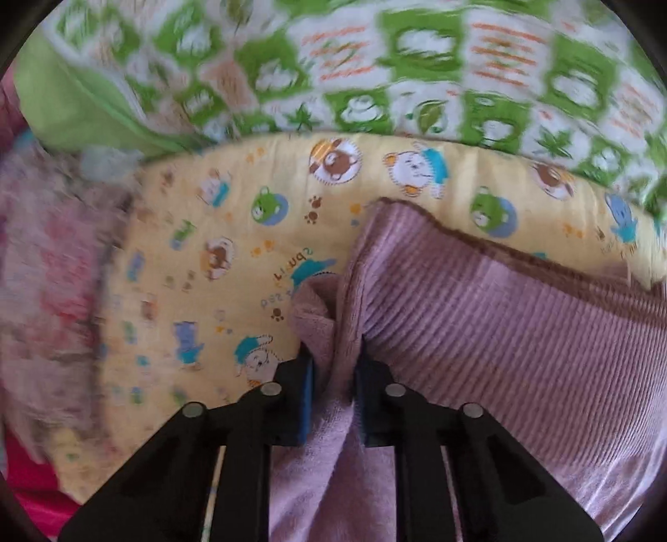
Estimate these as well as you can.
Prompt: depth of the surface at (373, 433)
[A] 0.035 meters [B] 0.121 meters [C] 0.065 meters
Response: C

Prompt: depth of the surface at (301, 247)
[A] 0.326 meters [B] 0.071 meters [C] 0.152 meters [D] 0.700 meters
Response: C

Prompt: depth of the surface at (480, 327)
[A] 0.107 meters [B] 0.701 meters [C] 0.200 meters [D] 0.375 meters
Response: A

